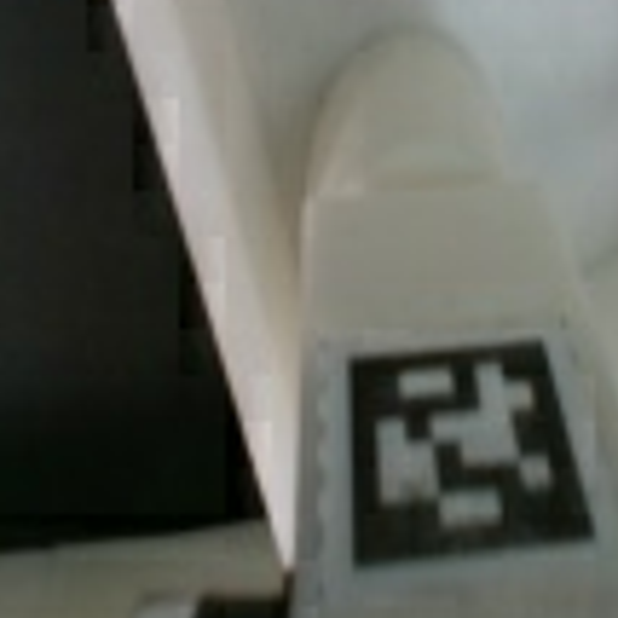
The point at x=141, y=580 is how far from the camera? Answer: Its depth is about 16.1 centimetres.
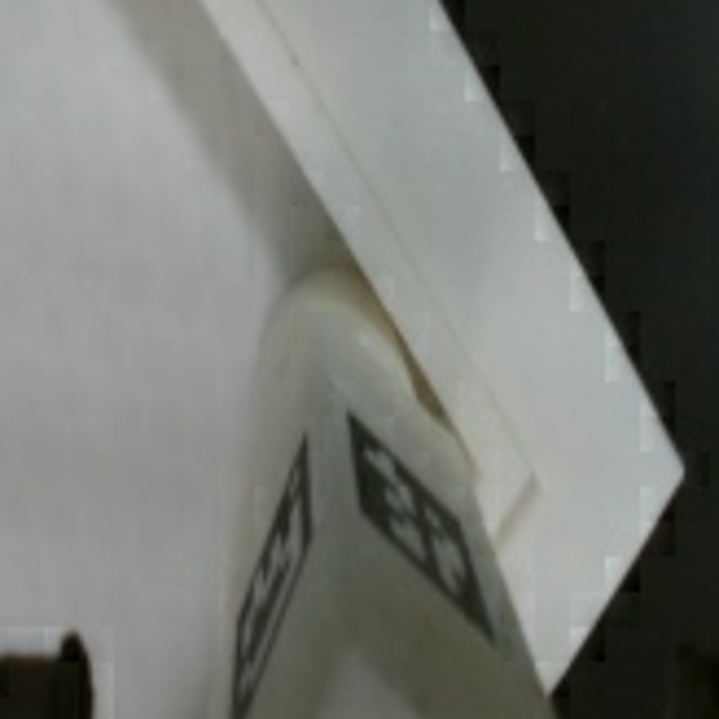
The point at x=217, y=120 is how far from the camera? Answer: Its depth is about 14.3 centimetres.
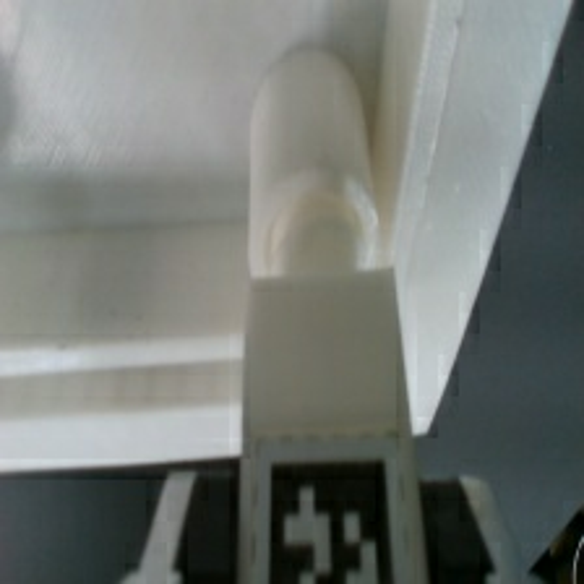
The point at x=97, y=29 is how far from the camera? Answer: Its depth is about 10.3 centimetres.
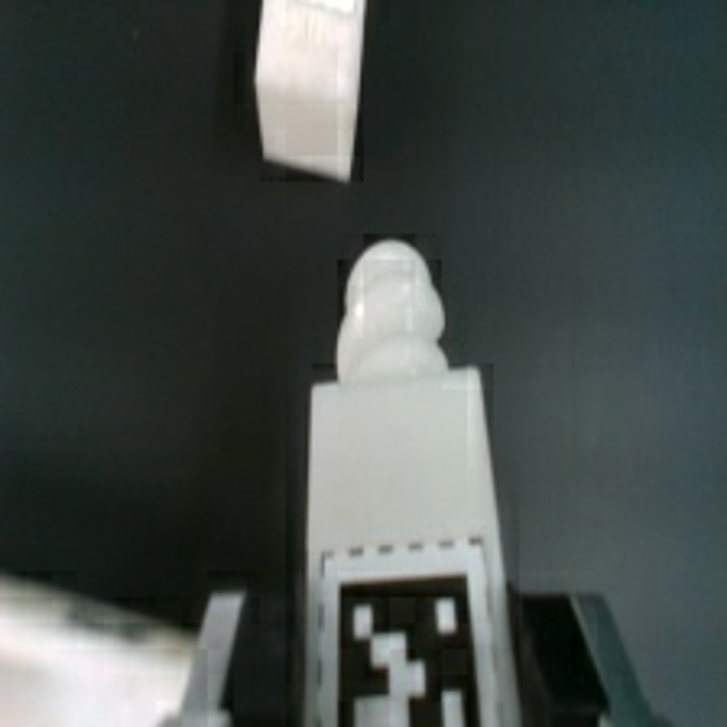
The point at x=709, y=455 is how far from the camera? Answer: Its depth is about 18.6 centimetres.
